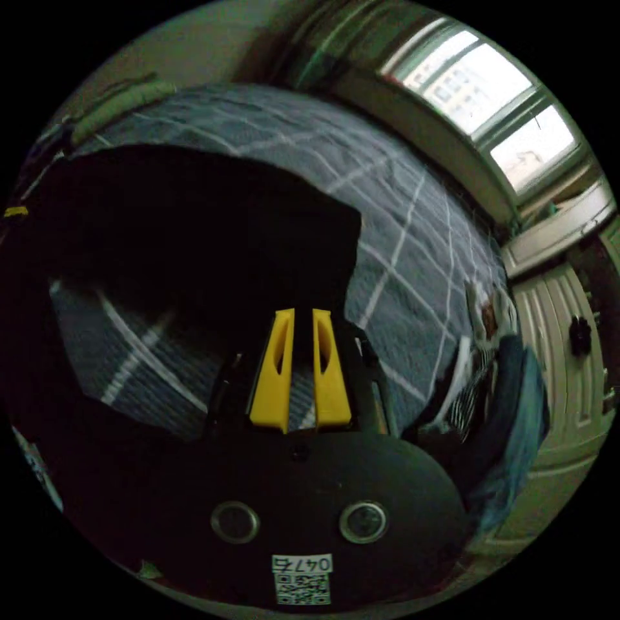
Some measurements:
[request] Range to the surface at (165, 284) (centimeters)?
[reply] It's 18.7 cm away.
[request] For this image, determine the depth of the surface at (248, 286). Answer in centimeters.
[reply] About 22.9 cm.
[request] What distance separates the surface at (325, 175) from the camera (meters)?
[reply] Close to 0.399 m.
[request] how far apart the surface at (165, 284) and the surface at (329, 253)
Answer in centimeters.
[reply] roughly 25.5 cm
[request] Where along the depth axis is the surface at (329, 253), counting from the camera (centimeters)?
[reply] Approximately 30.5 cm.
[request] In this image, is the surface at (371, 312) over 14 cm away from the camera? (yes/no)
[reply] yes
